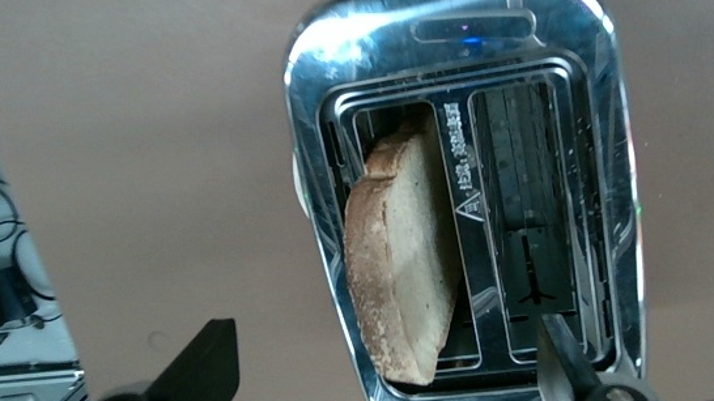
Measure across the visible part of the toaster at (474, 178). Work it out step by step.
Physical size ≈ 15.3 cm
Endpoints: (300, 201), (634, 158)
Size in pixels = √((634 − 300)² + (201 − 158)²) = 337 px
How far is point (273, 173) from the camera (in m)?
0.435
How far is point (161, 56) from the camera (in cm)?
41.8
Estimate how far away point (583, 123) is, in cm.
21.6
